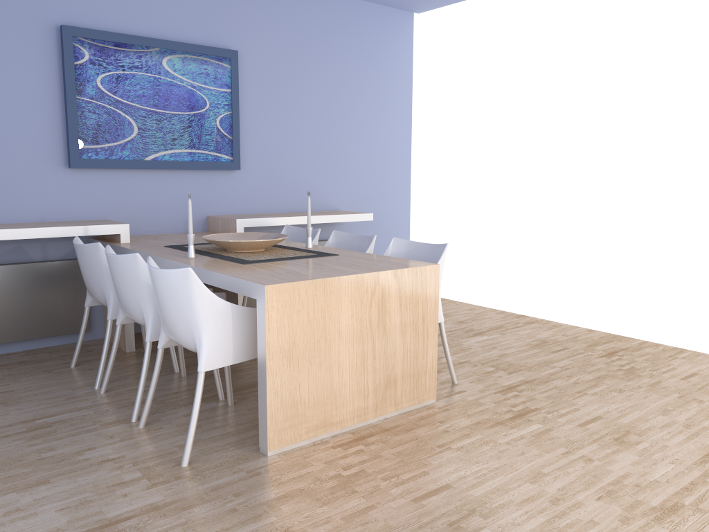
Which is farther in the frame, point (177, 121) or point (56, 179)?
point (177, 121)

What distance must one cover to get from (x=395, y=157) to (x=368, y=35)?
1.13m

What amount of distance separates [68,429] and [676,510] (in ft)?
8.26

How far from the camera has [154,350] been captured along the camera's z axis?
4.06 meters

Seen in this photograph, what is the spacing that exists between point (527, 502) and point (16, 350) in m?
3.39

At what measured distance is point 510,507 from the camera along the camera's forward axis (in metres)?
2.16

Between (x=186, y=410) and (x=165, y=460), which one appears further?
(x=186, y=410)

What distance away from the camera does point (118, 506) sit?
2149 millimetres

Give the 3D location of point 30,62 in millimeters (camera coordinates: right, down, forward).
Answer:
(-2052, -1286, 3885)

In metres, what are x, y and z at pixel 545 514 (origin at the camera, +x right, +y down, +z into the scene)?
(0.66, 0.85, 2.11)

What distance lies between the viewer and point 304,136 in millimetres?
5238

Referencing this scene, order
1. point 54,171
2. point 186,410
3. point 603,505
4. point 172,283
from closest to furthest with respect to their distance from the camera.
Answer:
point 603,505
point 172,283
point 186,410
point 54,171

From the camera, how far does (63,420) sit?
9.51ft

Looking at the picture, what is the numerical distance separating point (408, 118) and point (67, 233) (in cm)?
342

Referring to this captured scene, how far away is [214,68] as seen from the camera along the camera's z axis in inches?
181

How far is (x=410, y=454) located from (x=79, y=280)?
2.71m

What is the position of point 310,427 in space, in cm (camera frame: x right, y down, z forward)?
(-19, 70, 266)

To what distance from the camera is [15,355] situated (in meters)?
3.93

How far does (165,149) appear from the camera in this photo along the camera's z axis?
4.42 metres

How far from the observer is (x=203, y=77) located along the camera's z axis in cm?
455

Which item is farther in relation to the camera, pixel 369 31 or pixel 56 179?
pixel 369 31

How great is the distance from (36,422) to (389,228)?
3.77 m

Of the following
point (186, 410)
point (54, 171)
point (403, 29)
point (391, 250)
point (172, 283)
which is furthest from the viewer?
point (403, 29)
